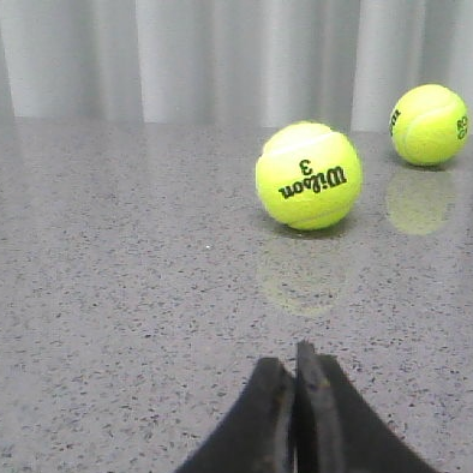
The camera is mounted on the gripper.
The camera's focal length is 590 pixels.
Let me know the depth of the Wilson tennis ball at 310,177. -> 0.346 meters
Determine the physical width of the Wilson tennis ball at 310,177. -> 0.065 meters
